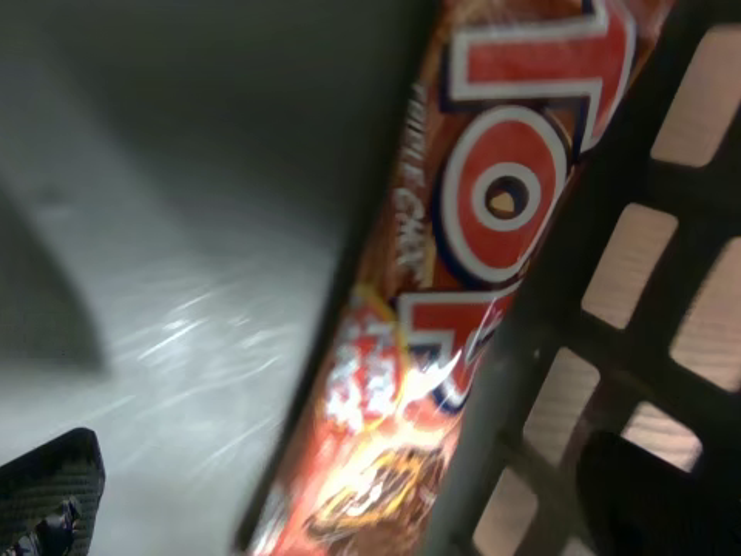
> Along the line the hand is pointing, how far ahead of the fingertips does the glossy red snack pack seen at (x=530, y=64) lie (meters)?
0.025 m
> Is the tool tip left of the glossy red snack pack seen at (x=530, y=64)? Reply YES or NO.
YES
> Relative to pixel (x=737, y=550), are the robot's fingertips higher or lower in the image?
higher
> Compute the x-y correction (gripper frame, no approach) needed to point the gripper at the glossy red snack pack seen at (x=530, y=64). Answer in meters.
right: 0.035 m and up: 0.068 m
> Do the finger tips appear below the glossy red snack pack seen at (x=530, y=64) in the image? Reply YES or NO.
YES
